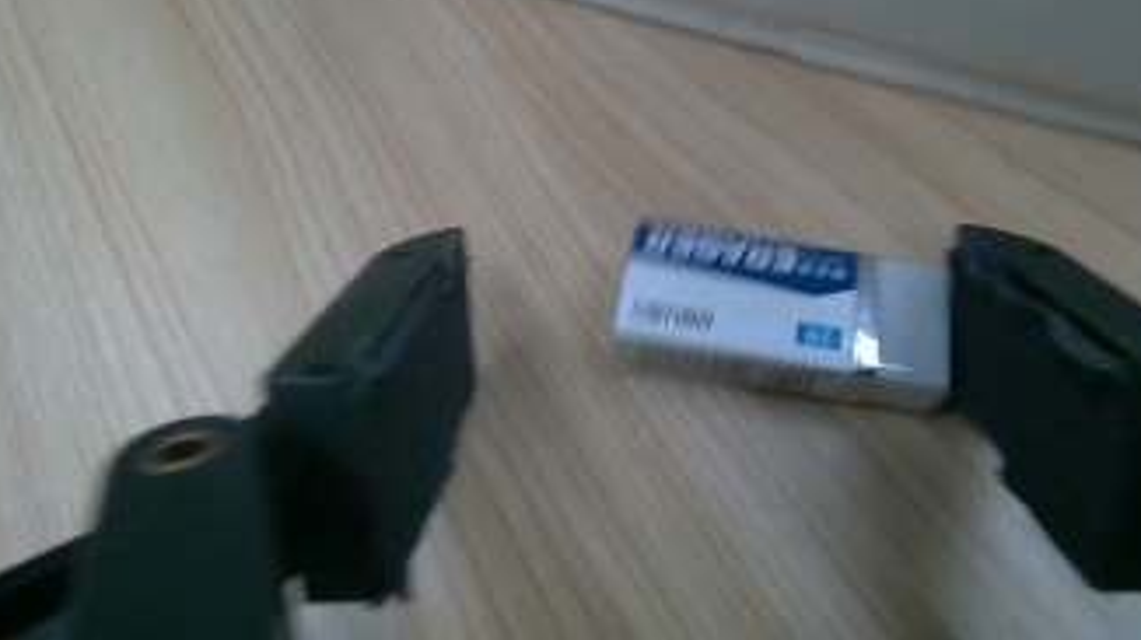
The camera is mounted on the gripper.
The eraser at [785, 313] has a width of 1.9 centimetres.
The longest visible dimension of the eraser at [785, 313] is 4.0 centimetres.
